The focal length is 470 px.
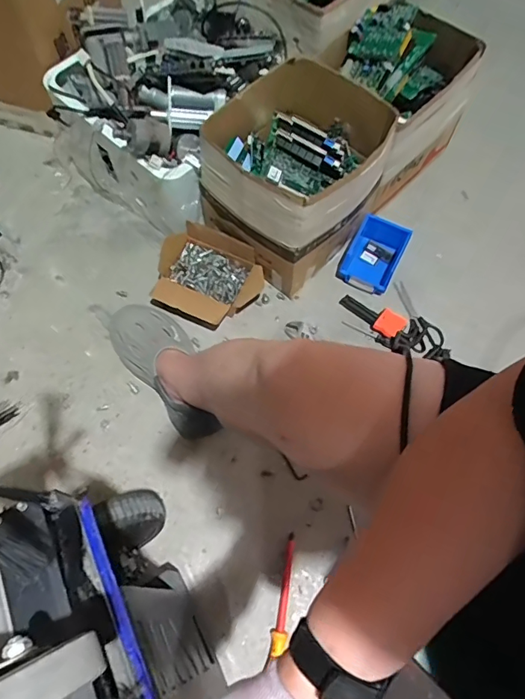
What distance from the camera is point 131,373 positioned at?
91.5cm

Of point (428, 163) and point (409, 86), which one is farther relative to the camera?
point (428, 163)

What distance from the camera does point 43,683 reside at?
293mm

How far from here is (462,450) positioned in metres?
0.345

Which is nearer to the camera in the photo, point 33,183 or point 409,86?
point 409,86

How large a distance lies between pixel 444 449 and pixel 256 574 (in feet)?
1.841

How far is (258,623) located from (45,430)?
50.5cm

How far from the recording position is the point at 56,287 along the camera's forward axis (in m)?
0.990

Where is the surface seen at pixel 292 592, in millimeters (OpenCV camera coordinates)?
(50, 401, 781)

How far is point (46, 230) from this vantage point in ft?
3.400

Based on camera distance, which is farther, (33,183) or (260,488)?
(33,183)

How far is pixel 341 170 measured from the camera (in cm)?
84.5

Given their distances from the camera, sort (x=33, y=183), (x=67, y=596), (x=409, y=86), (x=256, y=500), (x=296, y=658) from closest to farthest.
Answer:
1. (x=296, y=658)
2. (x=67, y=596)
3. (x=256, y=500)
4. (x=409, y=86)
5. (x=33, y=183)

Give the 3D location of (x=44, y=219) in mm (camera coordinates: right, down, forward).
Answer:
(-480, -285, 1044)

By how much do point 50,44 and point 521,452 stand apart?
1.079 metres

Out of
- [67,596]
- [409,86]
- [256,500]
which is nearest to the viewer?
[67,596]

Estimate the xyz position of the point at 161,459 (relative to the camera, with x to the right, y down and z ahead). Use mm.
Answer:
(-186, 203, 873)

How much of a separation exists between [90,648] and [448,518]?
0.268m

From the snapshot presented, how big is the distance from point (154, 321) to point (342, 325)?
0.378 meters

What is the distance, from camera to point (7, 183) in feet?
3.494

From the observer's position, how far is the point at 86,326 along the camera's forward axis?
3.136 feet

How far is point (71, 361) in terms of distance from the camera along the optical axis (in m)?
0.931

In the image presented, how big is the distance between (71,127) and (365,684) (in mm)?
1047
